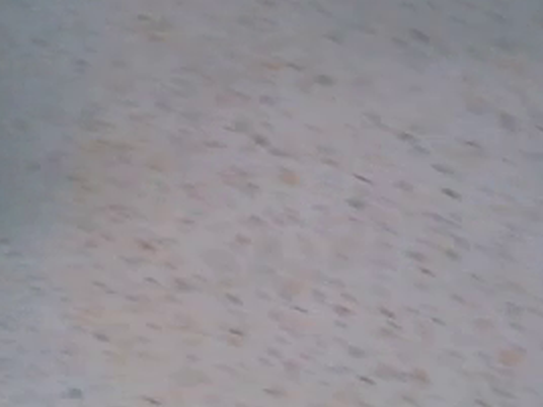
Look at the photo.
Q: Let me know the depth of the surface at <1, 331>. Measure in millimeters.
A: 324
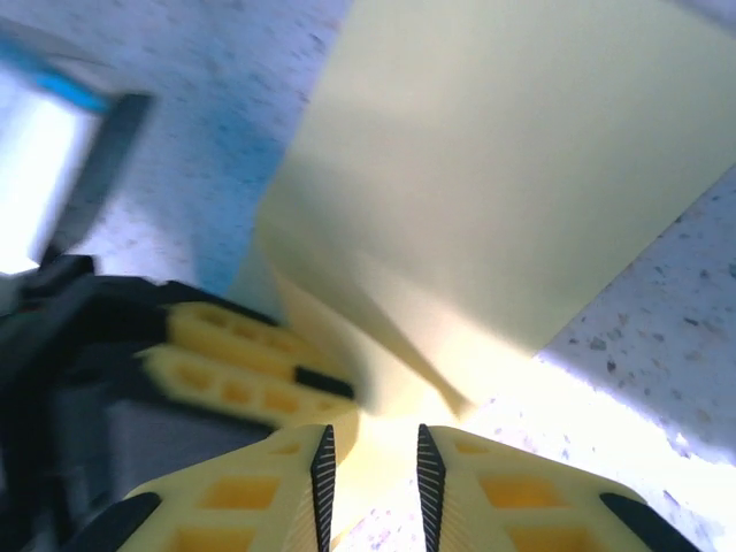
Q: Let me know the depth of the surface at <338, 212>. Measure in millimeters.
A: 137
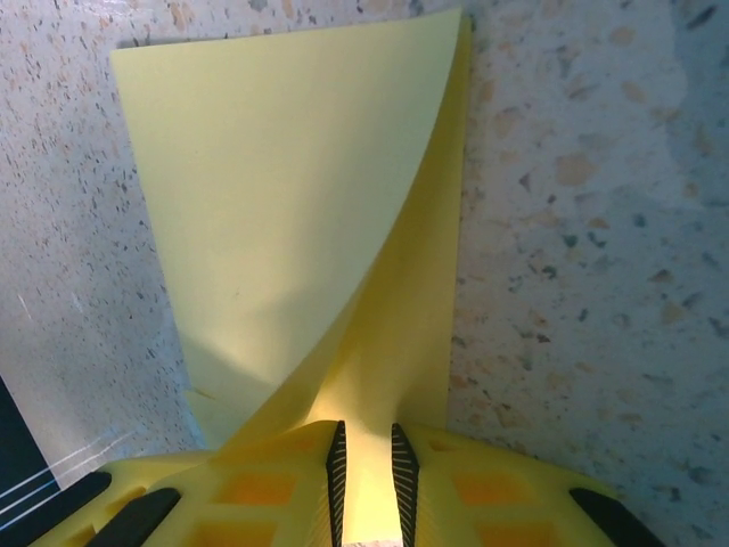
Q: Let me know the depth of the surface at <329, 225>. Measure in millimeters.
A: 82
